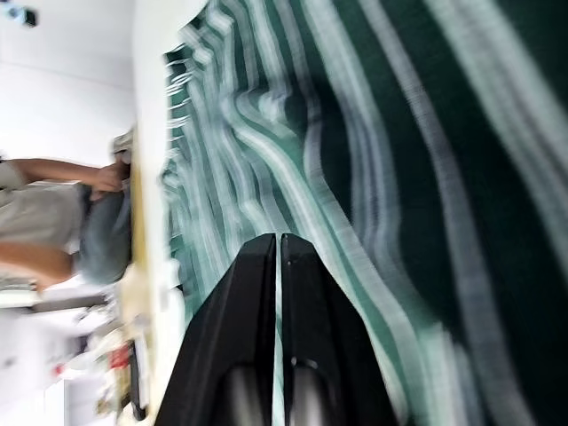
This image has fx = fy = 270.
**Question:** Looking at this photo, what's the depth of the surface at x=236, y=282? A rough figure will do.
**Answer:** 3 in

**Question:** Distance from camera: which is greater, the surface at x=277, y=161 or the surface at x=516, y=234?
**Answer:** the surface at x=277, y=161

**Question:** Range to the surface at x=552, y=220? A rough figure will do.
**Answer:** 3 in

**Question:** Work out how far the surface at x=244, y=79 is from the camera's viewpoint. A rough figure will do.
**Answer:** 8 in

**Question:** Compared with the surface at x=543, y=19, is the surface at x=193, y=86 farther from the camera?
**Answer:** yes

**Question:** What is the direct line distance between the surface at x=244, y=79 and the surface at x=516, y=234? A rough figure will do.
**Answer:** 8 in

